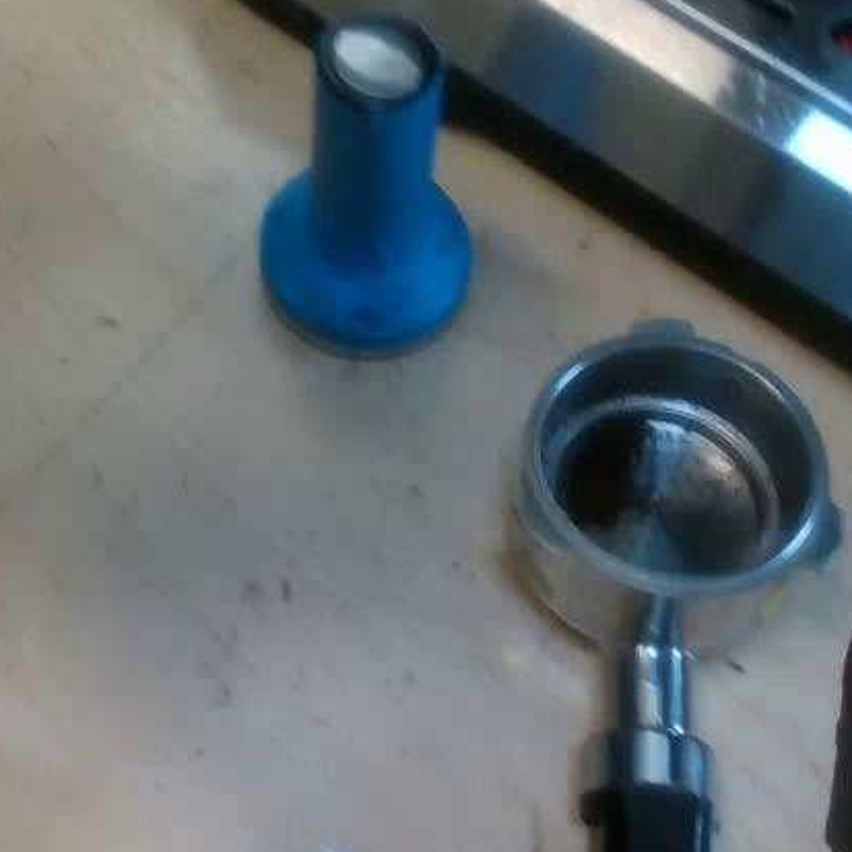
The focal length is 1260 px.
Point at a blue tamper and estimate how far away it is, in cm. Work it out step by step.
Position in the image: (366, 242)
Edge pixels: (333, 25), (379, 354)
Size in the image = √((379 - 333)² + (354 - 25)²) = 332 px
Real size ≈ 7.4 cm
Depth = focal length · real size / size in the image = 1260 · 7.4 / 332 = 28.1 cm
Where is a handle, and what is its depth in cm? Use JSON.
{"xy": [654, 826], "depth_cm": 23.0}
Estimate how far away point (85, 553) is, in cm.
27.0
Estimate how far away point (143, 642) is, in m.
0.262
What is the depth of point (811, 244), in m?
0.274
